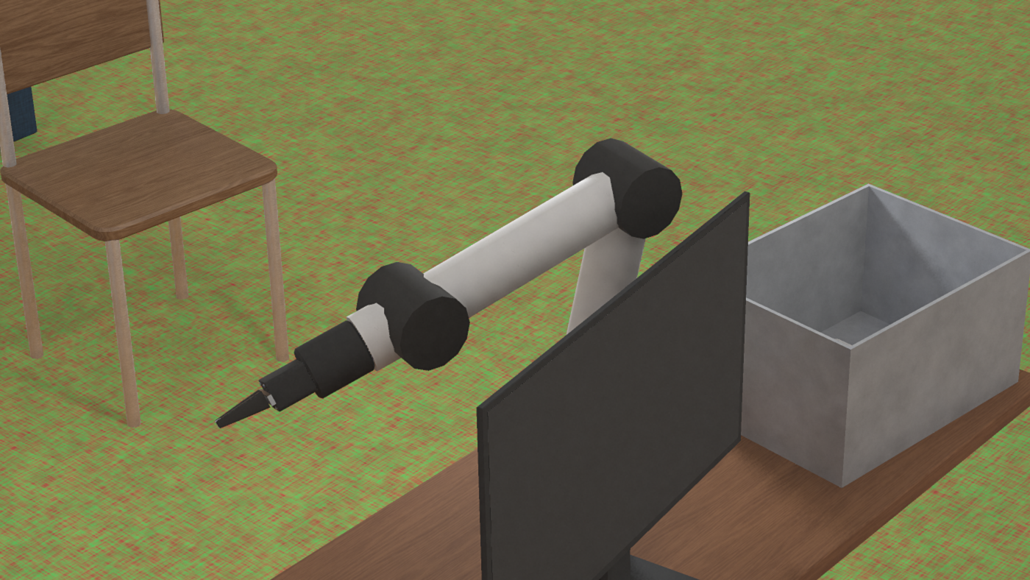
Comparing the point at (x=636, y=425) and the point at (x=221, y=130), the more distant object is the point at (x=221, y=130).
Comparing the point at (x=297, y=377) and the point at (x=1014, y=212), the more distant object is the point at (x=1014, y=212).
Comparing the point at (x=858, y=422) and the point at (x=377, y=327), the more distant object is the point at (x=858, y=422).
